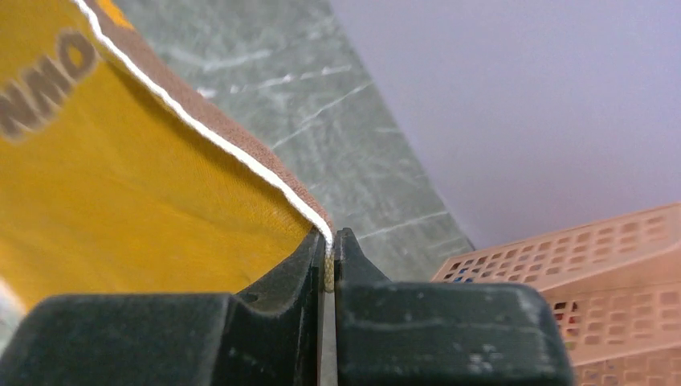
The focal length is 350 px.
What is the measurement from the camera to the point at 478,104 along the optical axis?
48.7 centimetres

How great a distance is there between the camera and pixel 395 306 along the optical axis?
3.3 centimetres

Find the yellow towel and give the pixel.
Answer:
[120,185]

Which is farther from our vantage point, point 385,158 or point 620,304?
point 385,158

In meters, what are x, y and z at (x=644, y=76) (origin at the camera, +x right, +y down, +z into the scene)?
(0.322, -0.124, 0.373)

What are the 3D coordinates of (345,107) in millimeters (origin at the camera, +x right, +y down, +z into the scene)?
(-2, -120, 499)

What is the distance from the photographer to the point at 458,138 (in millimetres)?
522

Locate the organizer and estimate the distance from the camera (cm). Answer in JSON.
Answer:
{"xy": [562, 265], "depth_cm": 34.2}

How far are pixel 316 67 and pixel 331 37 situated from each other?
7.9cm

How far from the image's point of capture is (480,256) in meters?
0.466

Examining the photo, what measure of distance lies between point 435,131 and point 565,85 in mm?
179

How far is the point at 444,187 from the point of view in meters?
0.566

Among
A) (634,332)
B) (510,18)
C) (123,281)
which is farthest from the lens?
(510,18)

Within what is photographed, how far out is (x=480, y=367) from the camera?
30 mm

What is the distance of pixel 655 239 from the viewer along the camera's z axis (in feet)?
0.984

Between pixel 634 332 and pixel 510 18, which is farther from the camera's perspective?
pixel 510 18

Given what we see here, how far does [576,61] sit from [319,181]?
1.092 ft

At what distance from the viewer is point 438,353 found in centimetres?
3.1

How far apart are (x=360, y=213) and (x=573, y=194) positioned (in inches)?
11.16
